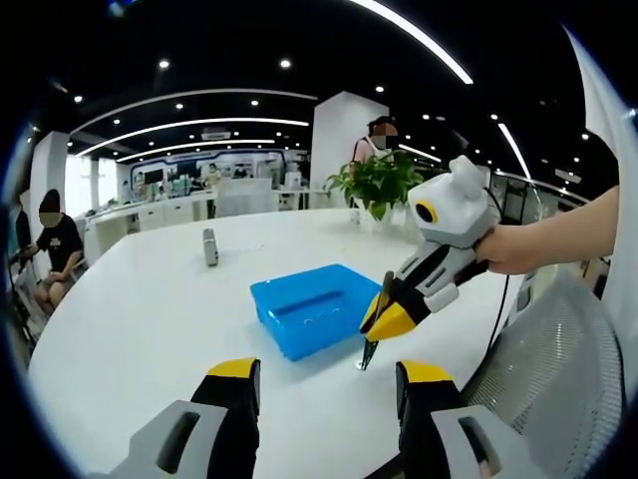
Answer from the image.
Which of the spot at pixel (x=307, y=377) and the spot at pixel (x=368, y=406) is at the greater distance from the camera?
the spot at pixel (x=307, y=377)

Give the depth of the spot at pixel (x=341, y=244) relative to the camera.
65.5 cm

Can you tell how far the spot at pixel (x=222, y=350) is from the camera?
22.8 cm

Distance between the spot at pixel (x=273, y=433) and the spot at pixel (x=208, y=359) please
12.7 cm

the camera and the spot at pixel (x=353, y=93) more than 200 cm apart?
yes

